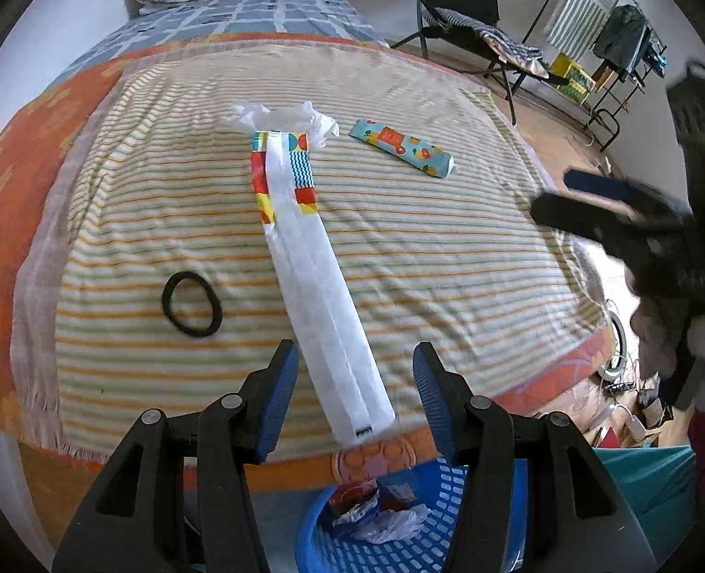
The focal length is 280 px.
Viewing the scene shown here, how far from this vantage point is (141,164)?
0.173 metres

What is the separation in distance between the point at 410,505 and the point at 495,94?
6.335ft

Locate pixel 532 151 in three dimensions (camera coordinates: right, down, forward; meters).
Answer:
(0.306, -0.225, 0.365)

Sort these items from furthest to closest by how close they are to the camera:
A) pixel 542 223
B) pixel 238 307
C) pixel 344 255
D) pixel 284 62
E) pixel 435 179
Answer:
pixel 284 62
pixel 435 179
pixel 344 255
pixel 238 307
pixel 542 223

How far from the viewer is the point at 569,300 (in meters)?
0.245

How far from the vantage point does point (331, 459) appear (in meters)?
0.142

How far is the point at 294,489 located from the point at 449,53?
2190 mm

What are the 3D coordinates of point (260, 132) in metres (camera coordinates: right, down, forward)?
(-0.061, -0.102, 0.160)

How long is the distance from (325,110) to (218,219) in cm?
16.5

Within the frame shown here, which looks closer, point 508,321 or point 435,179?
point 508,321

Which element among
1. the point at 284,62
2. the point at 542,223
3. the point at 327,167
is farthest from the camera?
the point at 284,62

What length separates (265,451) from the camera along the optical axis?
0.226 feet

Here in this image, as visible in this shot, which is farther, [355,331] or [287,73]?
[287,73]

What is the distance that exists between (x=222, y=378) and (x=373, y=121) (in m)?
0.269

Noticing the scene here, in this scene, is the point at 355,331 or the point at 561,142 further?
the point at 561,142

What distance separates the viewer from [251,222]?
0.591 feet

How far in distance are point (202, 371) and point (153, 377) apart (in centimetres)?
3.4

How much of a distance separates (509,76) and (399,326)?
1969 millimetres

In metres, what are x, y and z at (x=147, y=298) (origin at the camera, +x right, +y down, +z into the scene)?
(-0.128, 0.009, 0.143)

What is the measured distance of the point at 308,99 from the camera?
250 mm

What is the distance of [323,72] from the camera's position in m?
0.283

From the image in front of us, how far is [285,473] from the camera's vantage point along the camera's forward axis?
0.133 meters

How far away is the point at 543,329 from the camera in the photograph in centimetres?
21.7
